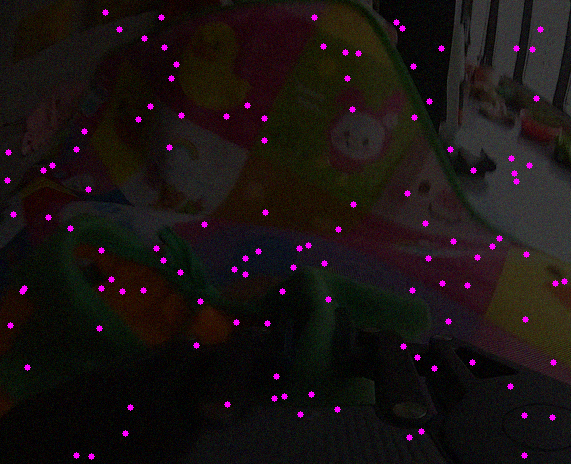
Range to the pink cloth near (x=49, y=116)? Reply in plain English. Roughly 29.7 in from the viewpoint.
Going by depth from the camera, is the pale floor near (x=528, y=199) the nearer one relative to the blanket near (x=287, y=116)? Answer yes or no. No.
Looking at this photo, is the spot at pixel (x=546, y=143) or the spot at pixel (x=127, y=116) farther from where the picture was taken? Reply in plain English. The more distant is the spot at pixel (x=546, y=143).
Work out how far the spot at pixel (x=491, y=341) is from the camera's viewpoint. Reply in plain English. Roughly 6.4 in from the viewpoint.
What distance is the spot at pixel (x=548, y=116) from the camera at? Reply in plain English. Roughly 68.7 in from the viewpoint.
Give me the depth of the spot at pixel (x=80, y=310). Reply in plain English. It's 5.0 in away.
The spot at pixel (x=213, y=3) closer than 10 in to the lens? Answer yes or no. No.
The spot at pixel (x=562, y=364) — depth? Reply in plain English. The spot at pixel (x=562, y=364) sits about 5.5 in away.
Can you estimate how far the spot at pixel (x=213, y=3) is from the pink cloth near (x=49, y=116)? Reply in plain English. Close to 22.7 in.
